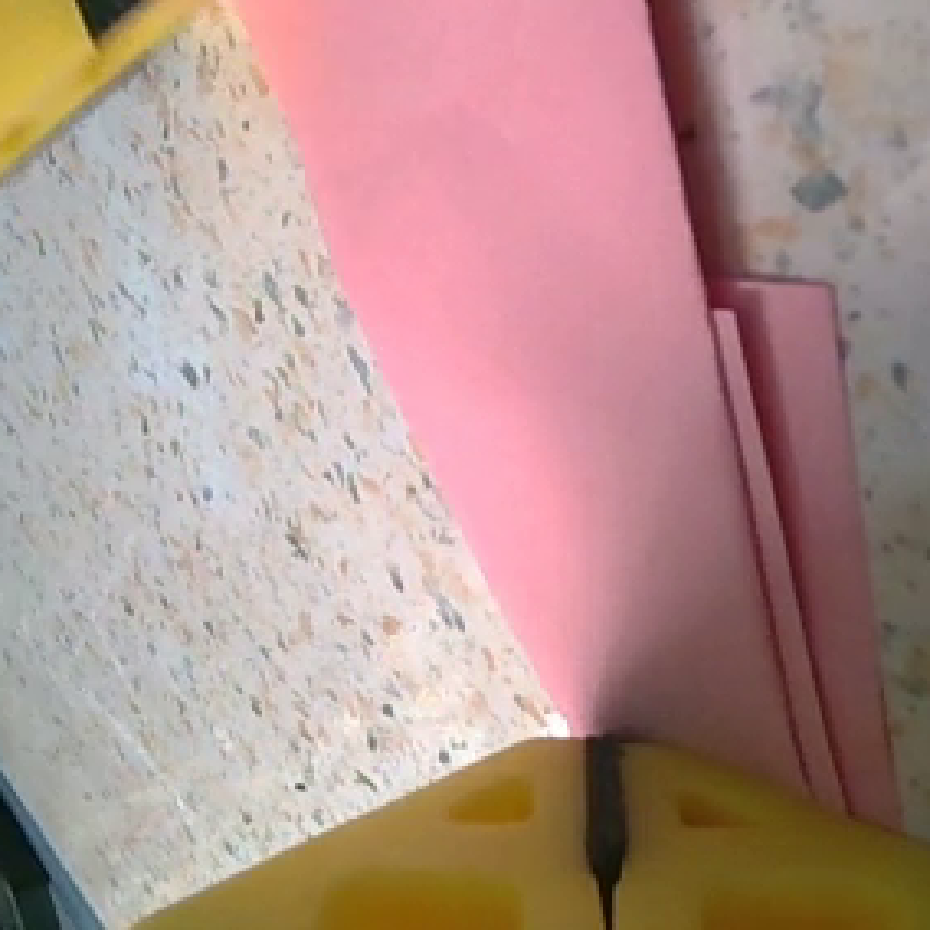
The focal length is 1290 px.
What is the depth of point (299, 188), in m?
0.109
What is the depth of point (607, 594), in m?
0.089
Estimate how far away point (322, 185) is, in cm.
10.3
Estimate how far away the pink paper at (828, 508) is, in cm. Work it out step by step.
Actual size ≈ 2.8 cm
Edge pixels: (770, 282), (893, 758)
Apparent size = √((893 - 770)² + (758 - 282)²) = 492 px
Distance from the camera = focal length · actual size / apparent size = 1290 · 2.8 / 492 = 7.3 cm
